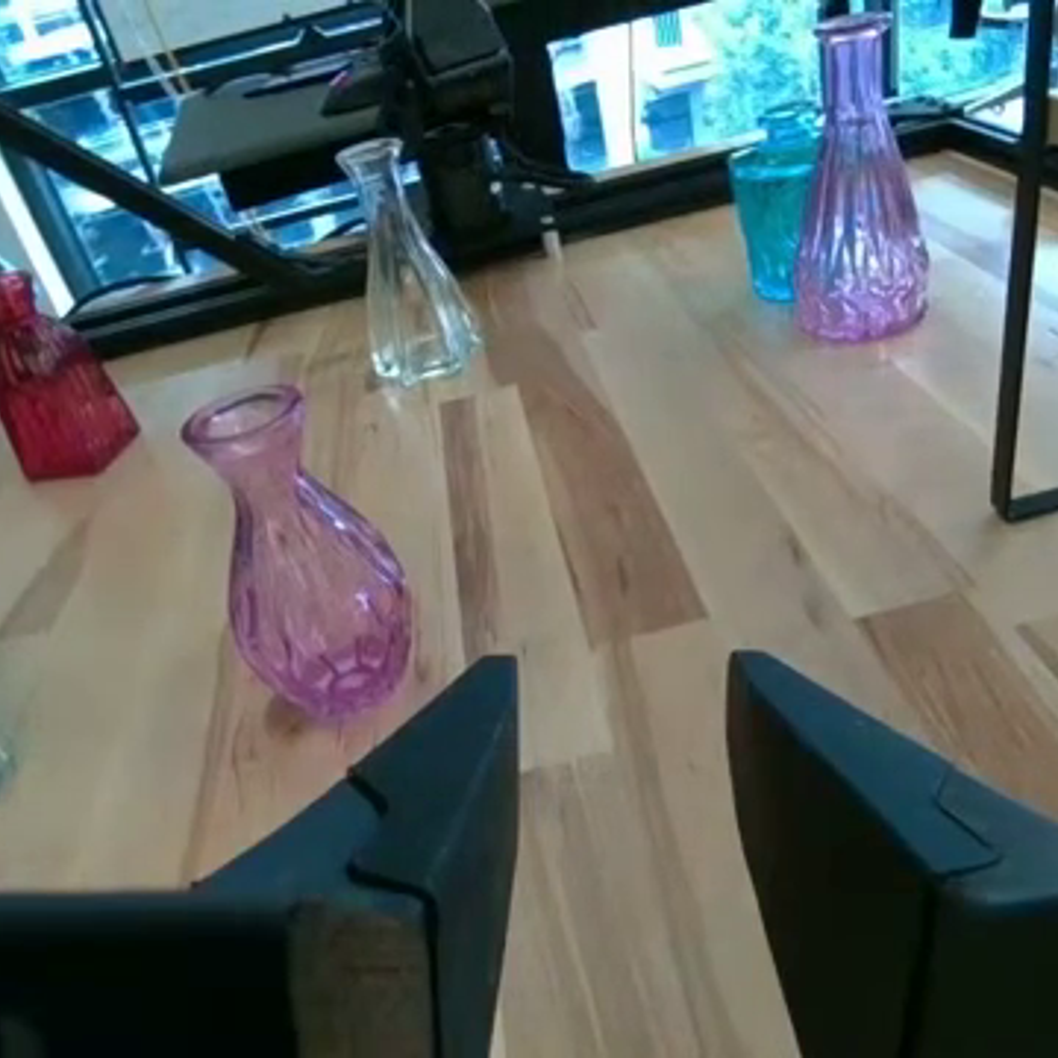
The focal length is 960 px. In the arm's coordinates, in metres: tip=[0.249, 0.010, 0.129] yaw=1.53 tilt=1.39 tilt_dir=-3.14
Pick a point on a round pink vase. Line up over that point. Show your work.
Round pink vase: pixel (298, 589)
Going straight down, the gripper lands: below the picture
Offset right in the picture ≈ -0.107 m
Offset up in the picture ≈ 0.165 m
Picture right, in the arm's axes = (cos(yaw), sin(yaw)) = (cos(1.53), sin(1.53)) = (0.041, 0.999)
Picture up, in the arm's axes = (-sin(yaw), cos(yaw)) = (-0.999, 0.041)
Move = offset right * picture right + offset up * picture up = -0.107 * (0.041, 0.999) + 0.165 * (-0.999, 0.041) = (-0.169, -0.100) m
New position = tip + move = (0.249, 0.010) + (-0.169, -0.100) = (0.080, -0.090) m
Distance to move = sqrt((-0.169)^2 + (-0.100)^2) = 0.196 m
Lined up before moving (within 0.02 m)? 0.196 >= 0.02, so no
